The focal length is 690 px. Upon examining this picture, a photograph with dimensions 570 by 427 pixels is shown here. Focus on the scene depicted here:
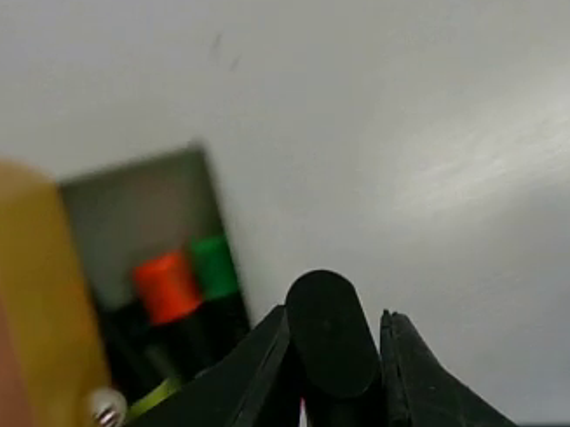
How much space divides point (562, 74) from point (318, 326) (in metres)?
0.35

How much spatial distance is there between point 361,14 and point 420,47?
0.04m

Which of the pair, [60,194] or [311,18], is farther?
[311,18]

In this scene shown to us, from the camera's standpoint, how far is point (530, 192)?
0.42 meters

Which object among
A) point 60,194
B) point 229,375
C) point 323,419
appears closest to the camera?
point 229,375

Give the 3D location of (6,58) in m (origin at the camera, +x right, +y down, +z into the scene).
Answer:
(-0.167, -0.093, 0.438)

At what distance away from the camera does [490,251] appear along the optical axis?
1.377 ft

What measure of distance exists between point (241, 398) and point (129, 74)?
365 millimetres

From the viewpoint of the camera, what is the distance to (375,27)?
16.72 inches

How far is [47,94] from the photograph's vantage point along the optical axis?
1.432 feet

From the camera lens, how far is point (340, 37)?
42.6 cm

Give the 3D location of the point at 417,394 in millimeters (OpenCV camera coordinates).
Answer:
(18, 25, 93)

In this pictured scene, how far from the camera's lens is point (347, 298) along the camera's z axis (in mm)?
136

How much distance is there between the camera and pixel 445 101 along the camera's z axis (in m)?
0.42

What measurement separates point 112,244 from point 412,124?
0.19 metres

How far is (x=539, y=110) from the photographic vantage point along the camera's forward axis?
1.371ft

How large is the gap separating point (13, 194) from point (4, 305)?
5.3cm

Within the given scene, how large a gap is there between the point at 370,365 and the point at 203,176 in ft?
0.84

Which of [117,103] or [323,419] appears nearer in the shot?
[323,419]

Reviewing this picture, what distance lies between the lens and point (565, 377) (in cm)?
41.6

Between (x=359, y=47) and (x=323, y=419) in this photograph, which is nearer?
(x=323, y=419)

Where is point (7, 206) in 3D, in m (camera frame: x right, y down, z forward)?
(-0.109, -0.002, 0.287)

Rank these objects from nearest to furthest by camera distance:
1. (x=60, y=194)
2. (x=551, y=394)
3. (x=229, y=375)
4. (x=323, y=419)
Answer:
(x=229, y=375)
(x=323, y=419)
(x=60, y=194)
(x=551, y=394)
